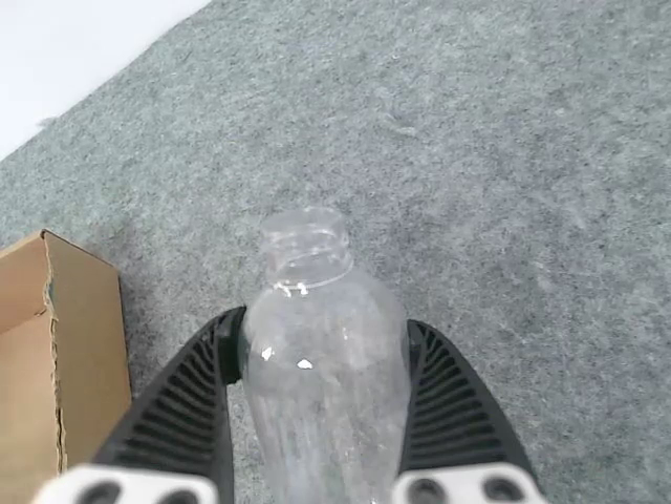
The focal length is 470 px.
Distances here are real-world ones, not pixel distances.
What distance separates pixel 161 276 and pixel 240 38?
194mm

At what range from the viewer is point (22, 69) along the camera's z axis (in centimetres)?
34.1

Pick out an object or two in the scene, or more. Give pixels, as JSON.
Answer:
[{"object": "open bottle", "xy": [306, 258]}]

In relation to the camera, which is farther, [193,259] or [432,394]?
[193,259]

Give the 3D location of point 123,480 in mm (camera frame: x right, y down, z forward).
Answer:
(-36, 36, 76)

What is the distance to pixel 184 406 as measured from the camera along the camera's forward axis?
9.6cm

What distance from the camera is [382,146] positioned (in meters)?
0.268

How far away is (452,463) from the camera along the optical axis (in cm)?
8.3

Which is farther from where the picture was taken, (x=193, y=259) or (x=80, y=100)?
(x=80, y=100)

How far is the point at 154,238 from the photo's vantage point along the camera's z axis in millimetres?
297

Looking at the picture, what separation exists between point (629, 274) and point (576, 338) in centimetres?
3.5

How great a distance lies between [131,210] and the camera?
0.316m

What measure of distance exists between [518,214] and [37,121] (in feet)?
1.220

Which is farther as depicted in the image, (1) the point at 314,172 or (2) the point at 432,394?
(1) the point at 314,172

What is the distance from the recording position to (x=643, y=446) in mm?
172

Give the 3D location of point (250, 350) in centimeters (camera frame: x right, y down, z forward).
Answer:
(-2.4, 2.5, 12.1)

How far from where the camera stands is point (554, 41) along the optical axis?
0.850 ft

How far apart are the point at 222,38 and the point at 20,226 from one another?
0.208 m
